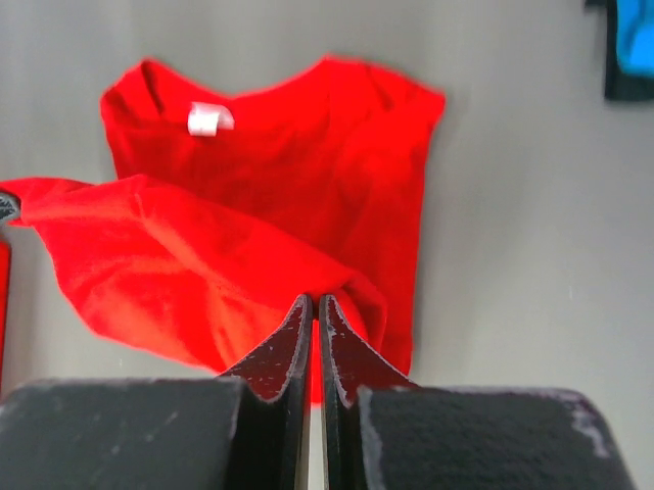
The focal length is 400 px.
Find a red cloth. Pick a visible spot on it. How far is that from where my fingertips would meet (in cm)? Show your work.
Where the fingertips would meet: pixel (316, 302), depth ≈ 14.9 cm
Red cloth: pixel (200, 249), depth ≈ 16.7 cm
Ahead = object depth - fingertip depth = 16.7 - 14.9 = 1.8 cm
Right of the fingertips ≈ -4.9 cm
Down from the fingertips ≈ -2.0 cm
Total distance = √(ahead² + right² + down²) = √(1.8² + (-4.9)² + (-2.0)²) = 5.6 cm
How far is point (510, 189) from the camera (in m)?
0.238
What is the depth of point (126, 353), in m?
0.380
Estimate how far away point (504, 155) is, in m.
0.237
